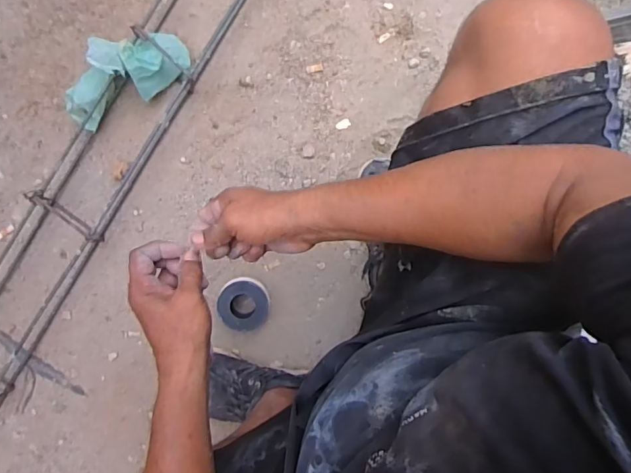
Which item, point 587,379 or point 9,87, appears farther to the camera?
point 9,87

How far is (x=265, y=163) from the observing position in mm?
779

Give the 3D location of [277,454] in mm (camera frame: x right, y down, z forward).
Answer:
(-43, 242, 517)

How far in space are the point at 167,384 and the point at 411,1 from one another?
27.27 inches

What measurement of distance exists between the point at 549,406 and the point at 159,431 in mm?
334

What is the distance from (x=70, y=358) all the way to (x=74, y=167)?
322mm

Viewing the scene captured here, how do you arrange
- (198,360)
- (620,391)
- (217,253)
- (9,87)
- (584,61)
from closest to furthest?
(620,391)
(584,61)
(198,360)
(217,253)
(9,87)

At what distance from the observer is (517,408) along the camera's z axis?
236 millimetres

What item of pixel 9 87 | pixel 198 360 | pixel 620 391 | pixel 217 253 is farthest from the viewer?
pixel 9 87

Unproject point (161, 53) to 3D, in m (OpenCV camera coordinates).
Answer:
(-0.232, -0.277, 0.689)

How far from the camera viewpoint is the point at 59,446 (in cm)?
78.8

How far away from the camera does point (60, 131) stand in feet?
2.464

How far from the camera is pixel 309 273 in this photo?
0.802m

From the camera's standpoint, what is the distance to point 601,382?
7.94 inches

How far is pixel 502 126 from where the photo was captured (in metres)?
0.415

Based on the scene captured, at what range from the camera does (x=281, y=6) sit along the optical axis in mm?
752

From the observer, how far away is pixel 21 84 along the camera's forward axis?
0.736 meters

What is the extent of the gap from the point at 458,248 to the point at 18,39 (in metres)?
0.761

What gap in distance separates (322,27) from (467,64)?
1.324ft

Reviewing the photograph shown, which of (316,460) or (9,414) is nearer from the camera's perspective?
(316,460)

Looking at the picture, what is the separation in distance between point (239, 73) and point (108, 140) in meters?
0.243

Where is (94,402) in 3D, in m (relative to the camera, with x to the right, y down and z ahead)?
(-0.379, 0.285, 0.790)
